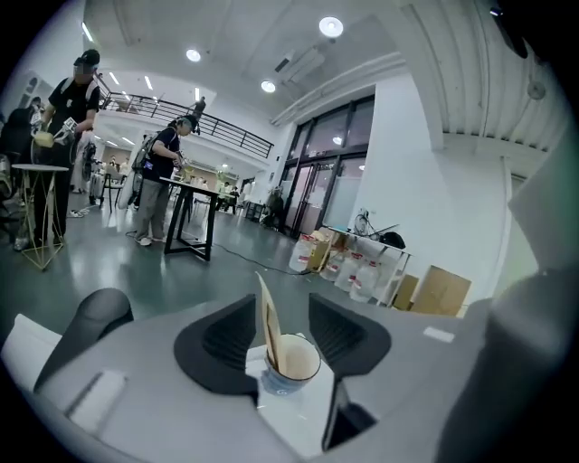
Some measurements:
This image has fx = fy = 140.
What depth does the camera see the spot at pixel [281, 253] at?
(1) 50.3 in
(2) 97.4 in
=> 2
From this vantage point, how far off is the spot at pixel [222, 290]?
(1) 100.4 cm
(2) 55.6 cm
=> 1
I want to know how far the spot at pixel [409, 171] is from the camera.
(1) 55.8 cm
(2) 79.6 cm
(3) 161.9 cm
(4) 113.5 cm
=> 3
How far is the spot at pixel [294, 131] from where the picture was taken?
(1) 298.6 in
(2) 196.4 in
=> 2
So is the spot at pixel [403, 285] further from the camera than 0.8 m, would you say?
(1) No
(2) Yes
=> 2
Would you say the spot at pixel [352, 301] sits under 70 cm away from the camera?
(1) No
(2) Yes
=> 1
